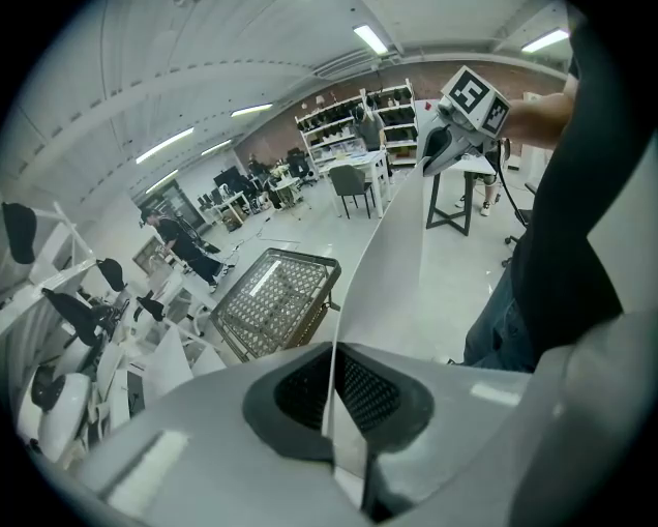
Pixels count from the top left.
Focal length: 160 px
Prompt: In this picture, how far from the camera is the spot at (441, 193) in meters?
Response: 2.02

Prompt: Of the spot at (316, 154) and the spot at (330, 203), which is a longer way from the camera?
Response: spot at (316, 154)

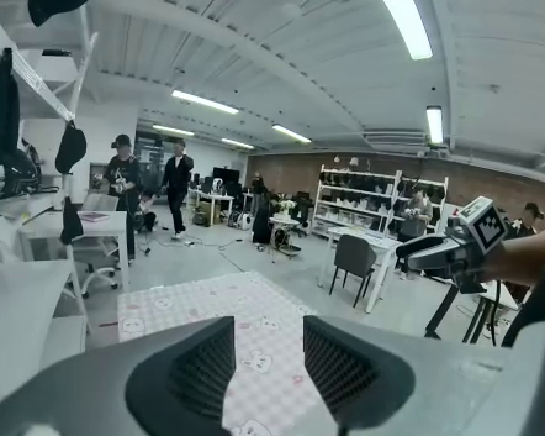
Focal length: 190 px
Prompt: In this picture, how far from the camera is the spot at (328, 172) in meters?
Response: 4.57

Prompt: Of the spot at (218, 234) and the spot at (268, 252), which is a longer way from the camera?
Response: spot at (218, 234)

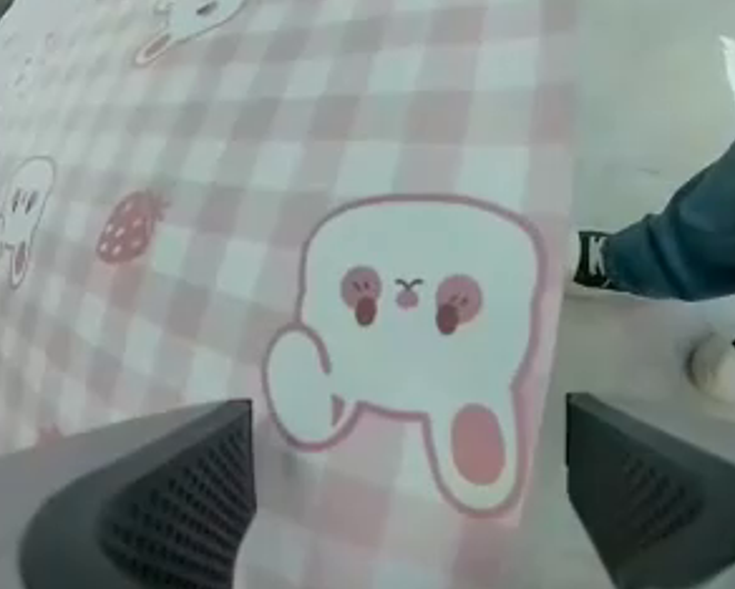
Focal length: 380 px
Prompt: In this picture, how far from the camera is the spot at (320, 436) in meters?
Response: 0.11

